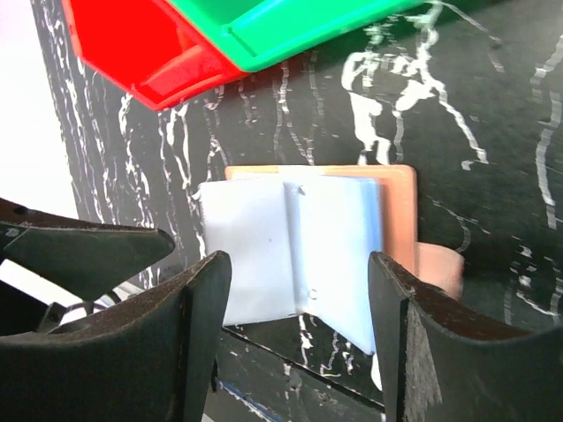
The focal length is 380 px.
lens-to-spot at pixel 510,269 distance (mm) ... 164
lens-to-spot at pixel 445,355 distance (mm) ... 61
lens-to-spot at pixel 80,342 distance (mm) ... 60
